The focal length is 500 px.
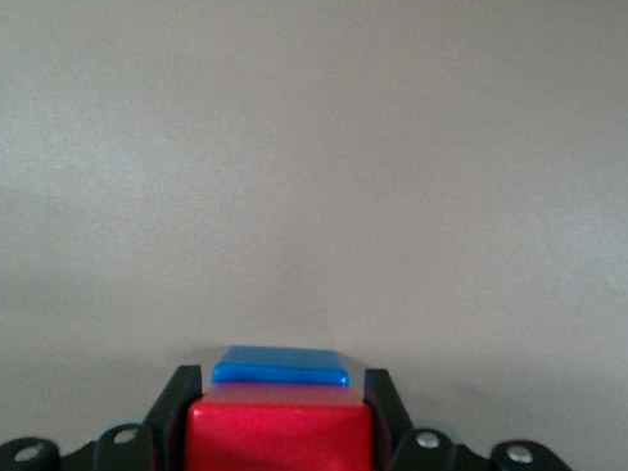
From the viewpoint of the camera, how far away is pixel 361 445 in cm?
13.5

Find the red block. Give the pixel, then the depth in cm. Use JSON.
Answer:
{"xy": [279, 458], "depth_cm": 13.3}

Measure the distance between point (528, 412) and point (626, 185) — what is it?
12.0cm

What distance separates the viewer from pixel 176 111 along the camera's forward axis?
23.6 centimetres

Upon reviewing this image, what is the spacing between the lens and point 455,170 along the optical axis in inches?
9.34

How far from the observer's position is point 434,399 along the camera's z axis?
0.755 feet

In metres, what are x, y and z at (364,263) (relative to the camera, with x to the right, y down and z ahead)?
(0.023, 0.013, 0.233)

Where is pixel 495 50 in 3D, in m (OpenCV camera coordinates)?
(0.090, -0.092, 0.242)

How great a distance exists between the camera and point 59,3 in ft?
0.781

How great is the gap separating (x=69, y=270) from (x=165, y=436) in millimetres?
132

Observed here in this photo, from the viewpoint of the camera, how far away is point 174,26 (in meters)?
0.238

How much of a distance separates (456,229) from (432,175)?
0.093 feet

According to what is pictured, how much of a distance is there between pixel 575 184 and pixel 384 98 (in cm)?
10.2

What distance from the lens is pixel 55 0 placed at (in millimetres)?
238

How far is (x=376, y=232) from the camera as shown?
0.769ft
